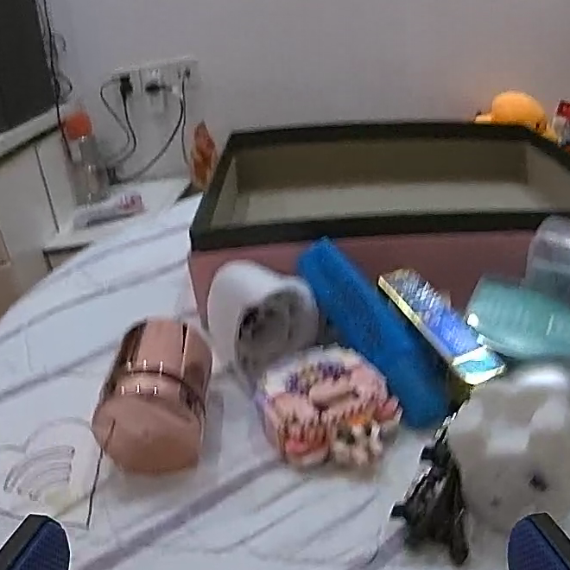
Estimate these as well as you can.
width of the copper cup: 4.1 cm.
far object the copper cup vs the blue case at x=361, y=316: The blue case.
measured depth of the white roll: 24.1 cm.
